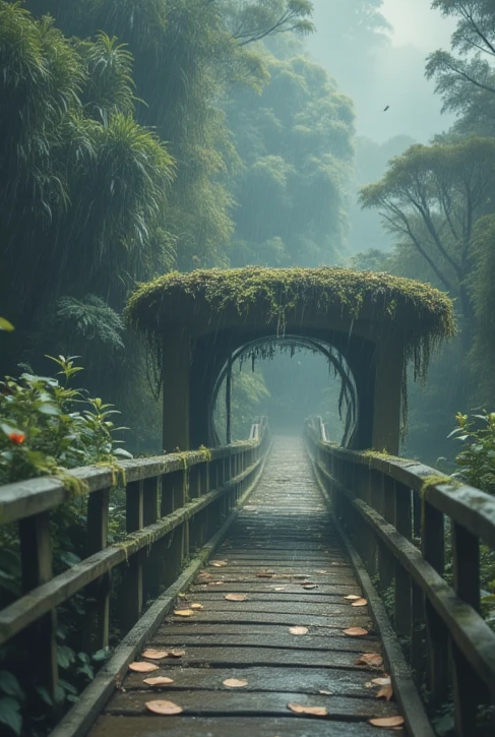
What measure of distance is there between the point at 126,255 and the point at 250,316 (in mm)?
5811

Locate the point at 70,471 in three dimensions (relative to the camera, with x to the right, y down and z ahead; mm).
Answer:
(-651, 377, 2831)

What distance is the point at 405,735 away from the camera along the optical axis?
8.71ft

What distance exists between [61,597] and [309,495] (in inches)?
444

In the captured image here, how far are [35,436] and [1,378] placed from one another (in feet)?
26.5

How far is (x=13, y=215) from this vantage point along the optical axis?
36.1 feet

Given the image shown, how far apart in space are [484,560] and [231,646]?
4.26 ft

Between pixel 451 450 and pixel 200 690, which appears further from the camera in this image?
pixel 451 450

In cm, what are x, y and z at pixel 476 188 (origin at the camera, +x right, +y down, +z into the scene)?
(662, -521, 2142)

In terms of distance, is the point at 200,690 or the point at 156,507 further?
the point at 156,507

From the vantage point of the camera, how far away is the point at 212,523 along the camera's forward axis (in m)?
7.85

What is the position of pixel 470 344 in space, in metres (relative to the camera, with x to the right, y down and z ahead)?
(6.43, -0.71, 21.54)

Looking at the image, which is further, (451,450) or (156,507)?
(451,450)

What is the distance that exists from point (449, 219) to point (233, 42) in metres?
8.08

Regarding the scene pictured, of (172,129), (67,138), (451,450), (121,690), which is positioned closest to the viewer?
(121,690)

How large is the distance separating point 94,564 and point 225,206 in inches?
981

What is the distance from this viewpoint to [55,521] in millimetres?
3216

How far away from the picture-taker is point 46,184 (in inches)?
430

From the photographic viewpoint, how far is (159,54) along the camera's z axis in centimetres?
1610

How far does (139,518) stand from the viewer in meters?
3.94

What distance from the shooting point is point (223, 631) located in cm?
402

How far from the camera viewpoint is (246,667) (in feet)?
11.3

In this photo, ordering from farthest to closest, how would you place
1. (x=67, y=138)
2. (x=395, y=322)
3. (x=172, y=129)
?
(x=172, y=129)
(x=67, y=138)
(x=395, y=322)
